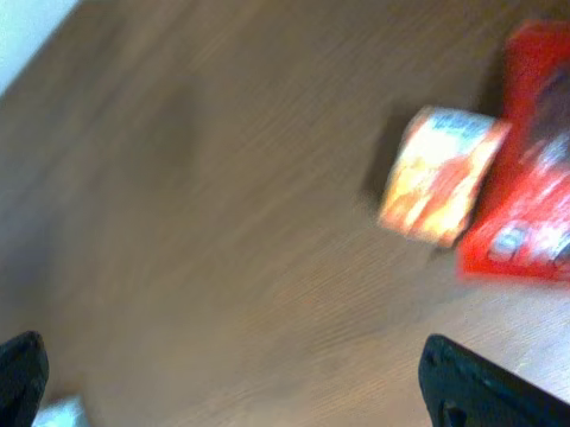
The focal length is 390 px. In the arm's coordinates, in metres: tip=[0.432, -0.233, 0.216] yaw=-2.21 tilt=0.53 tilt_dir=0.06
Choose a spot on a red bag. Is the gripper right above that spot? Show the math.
Red bag: pixel (539, 236)
Spot straight below the gripper: (333, 246)
Error right in the image ≈ 0.132 m
Error up in the image ≈ 0.013 m
Image right, in the arm's axes = (cos(yaw), sin(yaw)) = (cos(-2.21), sin(-2.21)) = (-0.597, -0.803)
Image up, in the arm's axes = (-sin(yaw), cos(yaw)) = (0.803, -0.597)
Move = error right · image right + error up · image up = 0.132 · (-0.597, -0.803) + 0.013 · (0.803, -0.597) = (-0.068, -0.114) m
Goal = tip + move = (0.432, -0.233) + (-0.068, -0.114) = (0.364, -0.347) m
Distance to move = √((-0.068)² + (-0.114)²) = 0.133 m
Lined up (within 0.02 m)? 0.133 ≥ 0.02, so no
